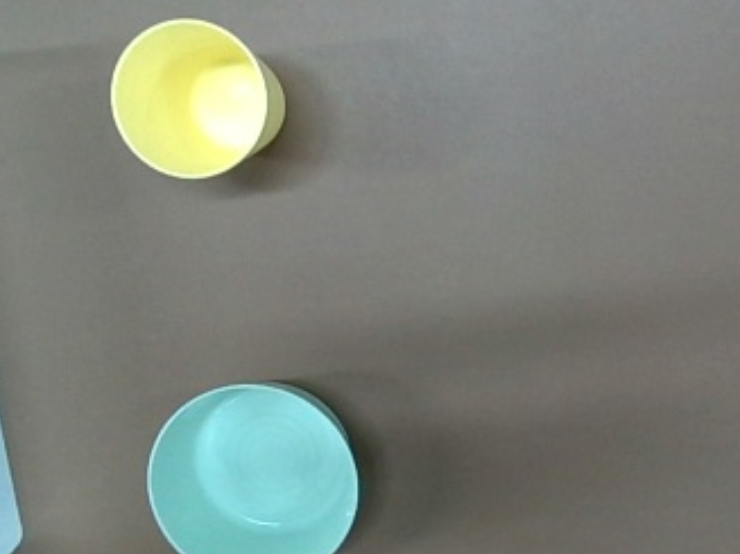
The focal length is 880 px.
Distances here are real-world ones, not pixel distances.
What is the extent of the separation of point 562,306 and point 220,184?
21.2cm

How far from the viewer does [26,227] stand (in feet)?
1.797

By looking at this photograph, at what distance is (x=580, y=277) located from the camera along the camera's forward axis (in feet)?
1.655

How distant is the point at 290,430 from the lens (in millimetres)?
544

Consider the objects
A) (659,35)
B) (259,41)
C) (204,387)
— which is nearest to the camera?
(659,35)

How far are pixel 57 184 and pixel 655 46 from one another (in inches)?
14.03

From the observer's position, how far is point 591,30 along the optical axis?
1.578 ft

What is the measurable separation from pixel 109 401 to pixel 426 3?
305 mm

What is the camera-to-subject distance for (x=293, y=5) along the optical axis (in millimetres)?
504

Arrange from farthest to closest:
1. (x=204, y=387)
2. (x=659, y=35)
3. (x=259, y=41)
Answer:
(x=204, y=387), (x=259, y=41), (x=659, y=35)

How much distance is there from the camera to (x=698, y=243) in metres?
0.491

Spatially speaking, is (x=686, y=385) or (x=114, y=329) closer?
(x=686, y=385)

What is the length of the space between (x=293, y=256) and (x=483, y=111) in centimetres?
14.0

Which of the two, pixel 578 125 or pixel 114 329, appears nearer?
pixel 578 125

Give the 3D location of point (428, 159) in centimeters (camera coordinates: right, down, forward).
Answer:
(3.5, -6.8, 50.6)

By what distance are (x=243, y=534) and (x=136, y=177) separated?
0.223 metres

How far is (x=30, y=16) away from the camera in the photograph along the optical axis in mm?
526

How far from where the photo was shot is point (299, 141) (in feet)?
1.692

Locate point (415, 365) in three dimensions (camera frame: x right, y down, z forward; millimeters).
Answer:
(28, 53, 527)

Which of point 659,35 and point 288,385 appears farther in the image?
point 288,385

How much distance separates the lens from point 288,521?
55.2cm

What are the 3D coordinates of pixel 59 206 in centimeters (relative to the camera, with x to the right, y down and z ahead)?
(-18.1, -4.2, 54.3)

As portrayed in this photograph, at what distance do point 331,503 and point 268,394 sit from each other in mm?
77
